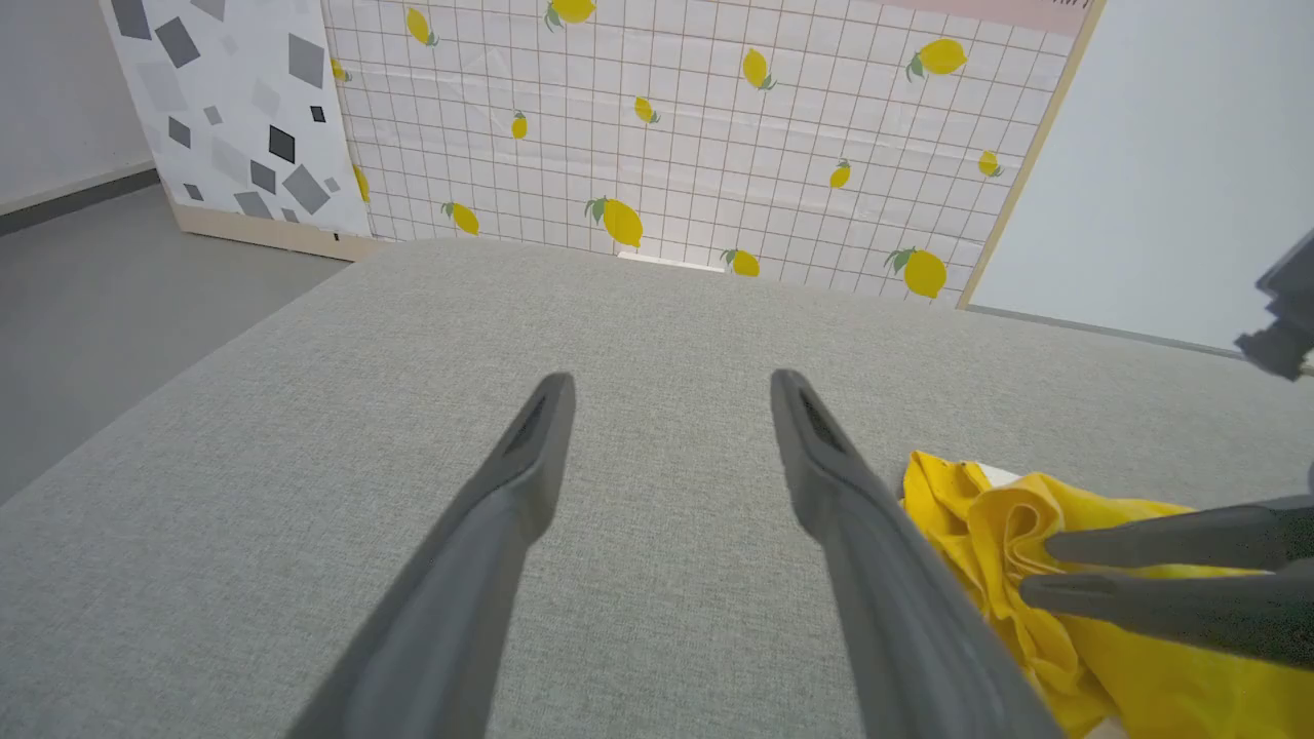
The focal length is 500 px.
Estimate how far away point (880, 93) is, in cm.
79.7
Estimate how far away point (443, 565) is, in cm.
6.4
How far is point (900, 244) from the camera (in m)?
0.923
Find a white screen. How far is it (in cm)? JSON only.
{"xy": [719, 134], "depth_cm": 87.5}
